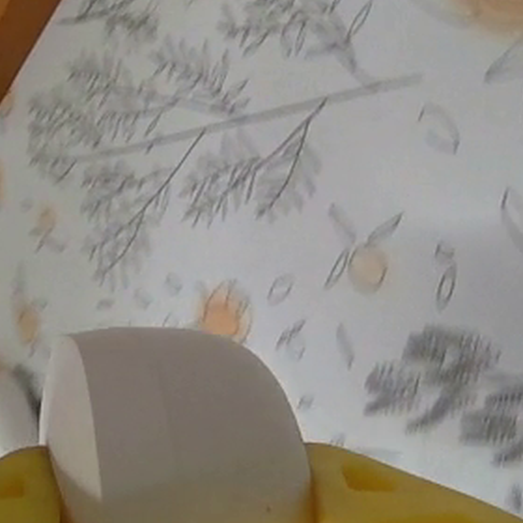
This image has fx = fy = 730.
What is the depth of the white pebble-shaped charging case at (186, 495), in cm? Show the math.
True span ≈ 2.6 cm
Edge pixels: (62, 495), (310, 495)
Span in the image = 310 - 62 = 248 px
Depth = focal length × true span / span in the image = 730 × 2.6 / 248 = 7.7 cm
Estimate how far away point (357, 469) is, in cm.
8.4
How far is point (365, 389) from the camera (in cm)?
16.1
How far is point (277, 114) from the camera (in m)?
0.18
